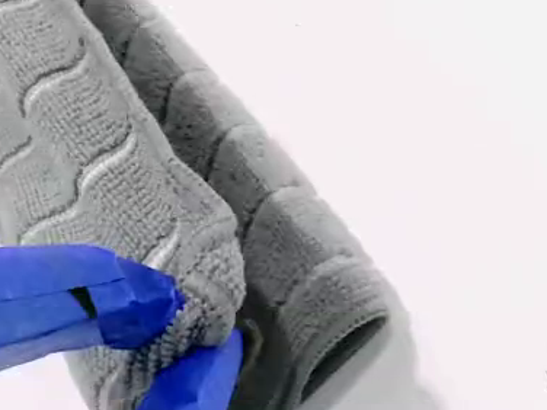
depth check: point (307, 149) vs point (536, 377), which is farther point (307, 149)
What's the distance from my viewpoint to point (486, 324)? roughly 15.6 cm
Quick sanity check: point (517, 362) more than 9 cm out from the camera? yes
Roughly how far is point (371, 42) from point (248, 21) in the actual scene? roughly 4.0 cm
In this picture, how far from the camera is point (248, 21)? roughly 19.4 cm
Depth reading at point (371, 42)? roughly 17.3 cm
